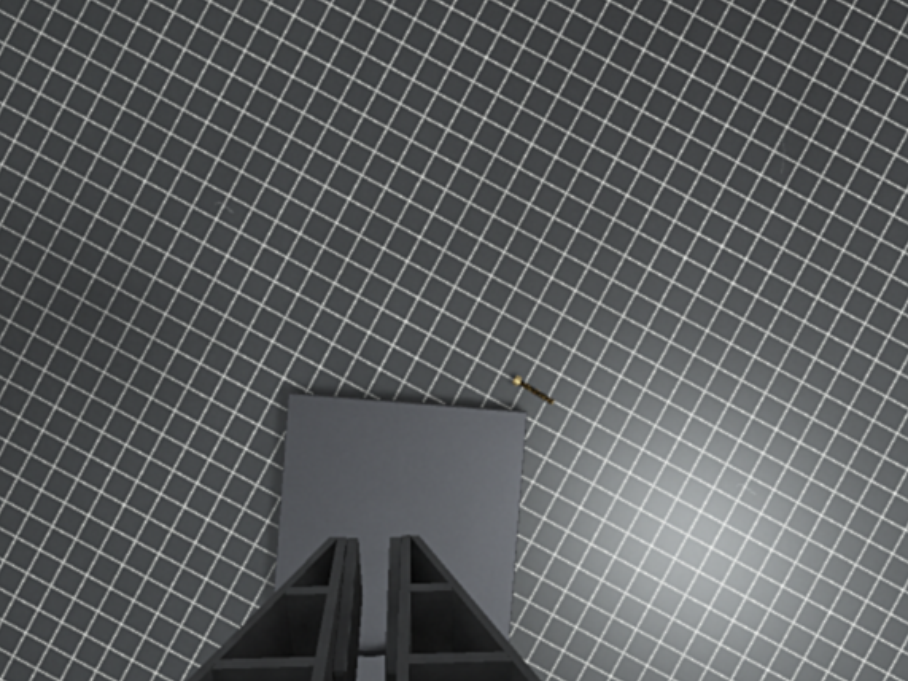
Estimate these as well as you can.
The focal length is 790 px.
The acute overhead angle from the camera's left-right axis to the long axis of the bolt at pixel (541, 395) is 31°.
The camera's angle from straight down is 2°.
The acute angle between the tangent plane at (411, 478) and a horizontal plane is 0°.
